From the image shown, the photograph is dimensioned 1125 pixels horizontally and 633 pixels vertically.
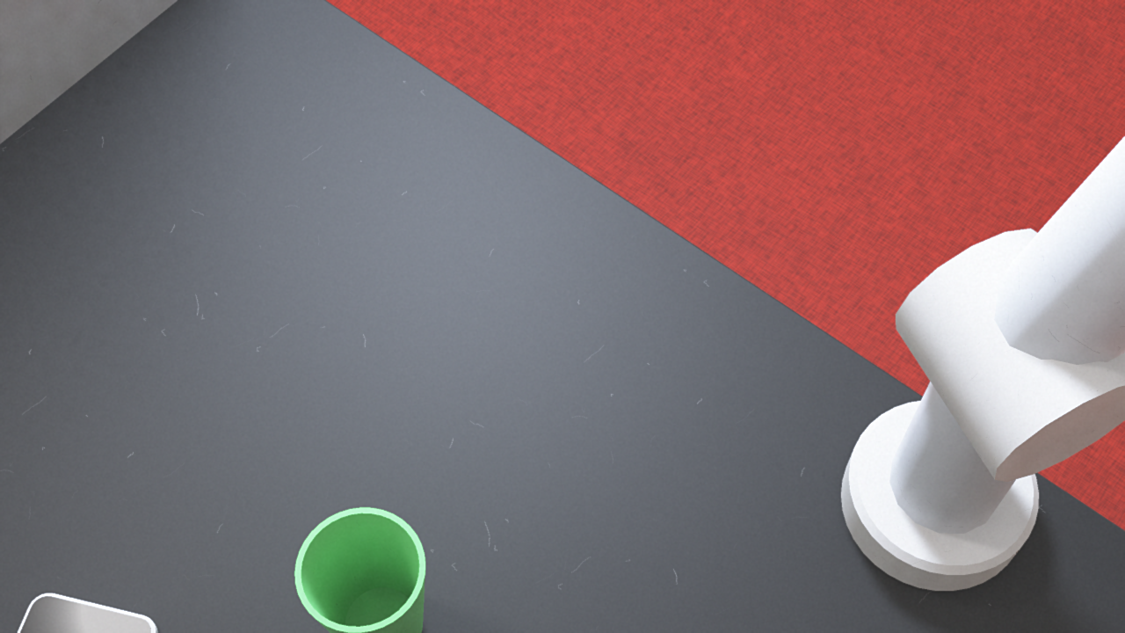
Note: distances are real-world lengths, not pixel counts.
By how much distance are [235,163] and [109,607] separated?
0.31 meters

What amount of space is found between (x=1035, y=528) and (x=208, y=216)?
551 mm

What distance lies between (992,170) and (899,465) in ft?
3.60

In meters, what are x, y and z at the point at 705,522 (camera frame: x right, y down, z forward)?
(0.083, 0.120, 0.828)

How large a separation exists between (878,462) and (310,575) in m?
0.32

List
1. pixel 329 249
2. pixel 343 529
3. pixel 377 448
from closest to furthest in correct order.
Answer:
1. pixel 343 529
2. pixel 377 448
3. pixel 329 249

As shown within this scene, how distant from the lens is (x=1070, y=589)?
807 mm

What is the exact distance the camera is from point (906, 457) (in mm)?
764

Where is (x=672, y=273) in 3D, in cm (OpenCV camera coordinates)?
(7.0, -2.7, 91.0)

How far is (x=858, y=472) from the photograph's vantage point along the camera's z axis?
805 millimetres

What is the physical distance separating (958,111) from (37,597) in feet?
4.50

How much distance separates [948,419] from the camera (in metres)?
0.69

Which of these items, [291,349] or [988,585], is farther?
[291,349]

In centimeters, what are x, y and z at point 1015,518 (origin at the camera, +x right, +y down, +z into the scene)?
(25.2, 11.2, 79.1)

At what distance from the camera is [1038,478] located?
2.756 feet

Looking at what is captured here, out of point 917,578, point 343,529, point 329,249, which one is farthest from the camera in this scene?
point 329,249

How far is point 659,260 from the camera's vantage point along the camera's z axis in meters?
0.92

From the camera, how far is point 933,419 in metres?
0.71

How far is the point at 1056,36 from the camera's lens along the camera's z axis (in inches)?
74.37

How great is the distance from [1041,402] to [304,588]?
366mm

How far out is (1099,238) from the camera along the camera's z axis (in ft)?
1.91

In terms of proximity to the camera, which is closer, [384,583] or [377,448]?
[384,583]

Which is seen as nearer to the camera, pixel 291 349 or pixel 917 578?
pixel 917 578
